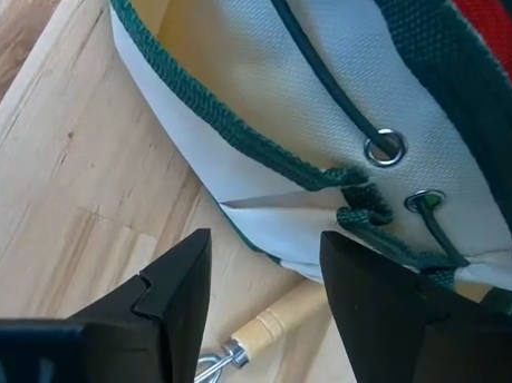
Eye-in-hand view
(1) How much farther forward along the approach axis is the wooden handle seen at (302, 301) than the fingertips?
Solution: That'd be 7.8cm.
(2) left or right for the wooden handle
Solution: Right, I think.
(3) How far sideways must you move the gripper to be aligned with the bag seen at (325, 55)?
Solution: Something like 1.0cm to the right.
(4) What depth would a depth sensor at the camera report for the bag?
Solution: About 7.6cm from the camera.
